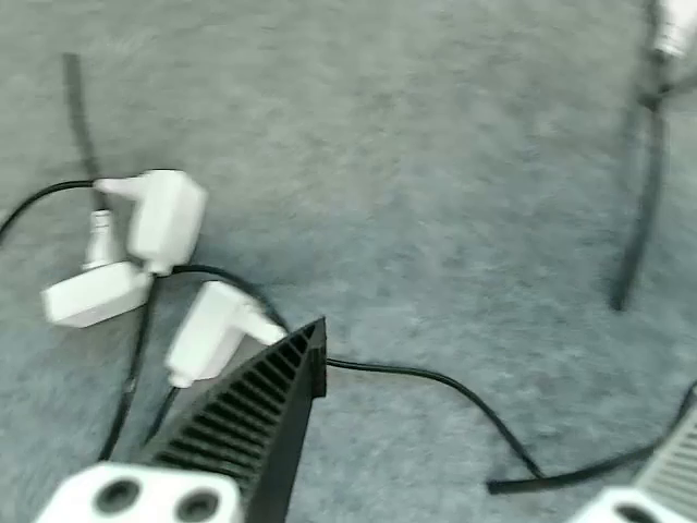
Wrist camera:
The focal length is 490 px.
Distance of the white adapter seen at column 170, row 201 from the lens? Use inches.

10.3 in

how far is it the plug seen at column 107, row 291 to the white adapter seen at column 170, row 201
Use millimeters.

58 mm

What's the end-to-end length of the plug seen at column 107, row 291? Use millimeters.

57 mm

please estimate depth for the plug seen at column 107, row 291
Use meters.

0.261 m

